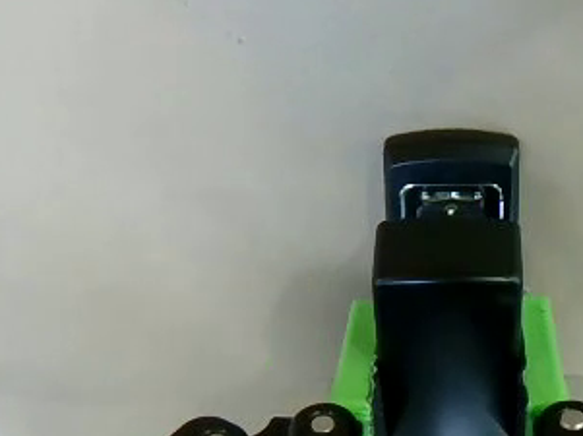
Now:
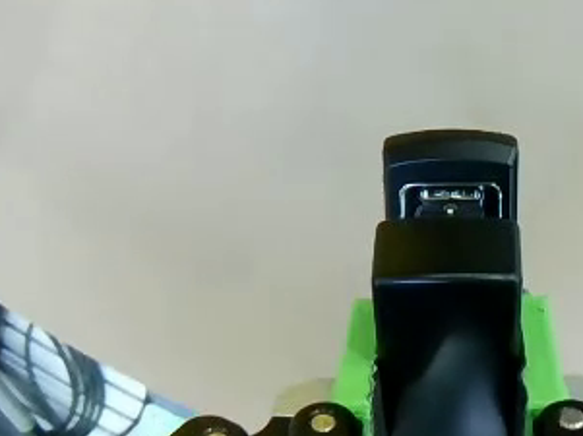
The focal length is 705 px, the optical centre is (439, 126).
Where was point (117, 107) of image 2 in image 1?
out of view
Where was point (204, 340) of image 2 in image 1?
out of view
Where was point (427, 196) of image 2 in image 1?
moved
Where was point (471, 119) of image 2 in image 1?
hidden
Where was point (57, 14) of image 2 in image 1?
out of view
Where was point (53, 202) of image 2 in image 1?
out of view
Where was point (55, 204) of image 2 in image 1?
out of view
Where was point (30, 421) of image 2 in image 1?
out of view
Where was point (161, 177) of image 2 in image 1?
out of view
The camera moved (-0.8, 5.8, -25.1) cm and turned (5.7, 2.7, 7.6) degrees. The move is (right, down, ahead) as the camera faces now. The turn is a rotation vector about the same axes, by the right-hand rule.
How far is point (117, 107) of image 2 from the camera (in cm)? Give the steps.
Same point in image 1: out of view, so can't triangulate
Depth: about 41.8 cm
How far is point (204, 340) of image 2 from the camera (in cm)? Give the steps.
Same point in image 1: out of view, so can't triangulate
Depth: about 44.8 cm
